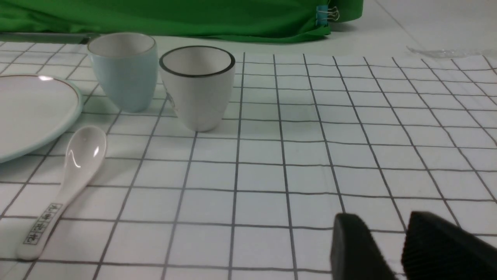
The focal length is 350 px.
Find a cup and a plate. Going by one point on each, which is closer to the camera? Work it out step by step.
Cup: at (125, 68), depth ≈ 37.0 cm
Plate: at (40, 98), depth ≈ 42.3 cm
Depths: 37.0 < 42.3
Closer to the camera: cup
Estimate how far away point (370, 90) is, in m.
0.486
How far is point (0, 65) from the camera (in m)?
0.502
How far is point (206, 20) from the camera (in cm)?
61.1
